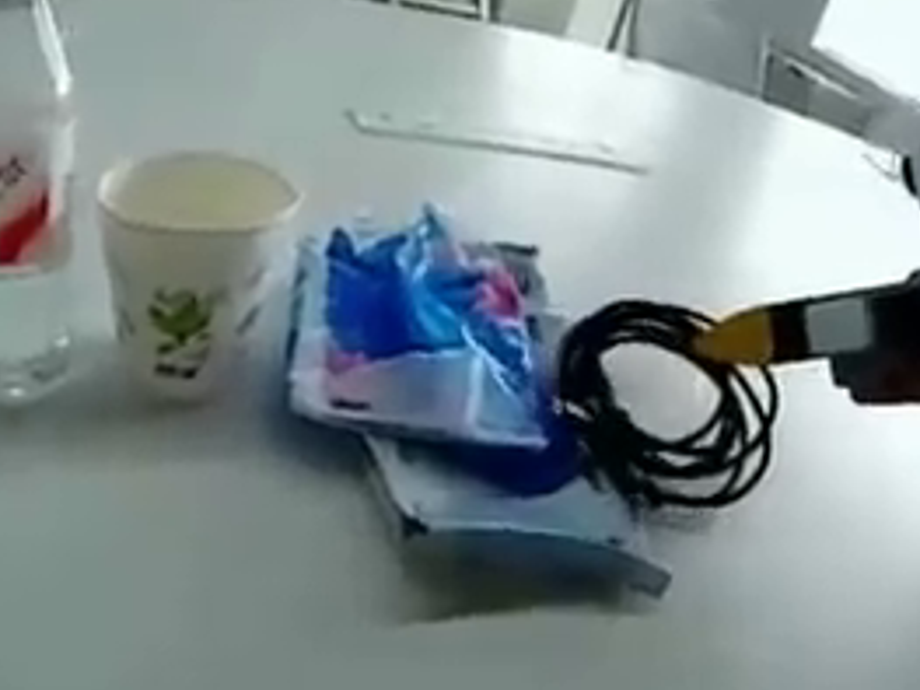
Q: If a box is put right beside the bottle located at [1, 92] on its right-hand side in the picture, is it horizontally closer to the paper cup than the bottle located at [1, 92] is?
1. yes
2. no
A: 1. yes
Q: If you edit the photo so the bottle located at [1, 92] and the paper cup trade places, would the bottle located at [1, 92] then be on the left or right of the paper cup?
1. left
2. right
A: 2. right
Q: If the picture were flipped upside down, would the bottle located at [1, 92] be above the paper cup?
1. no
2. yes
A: 1. no
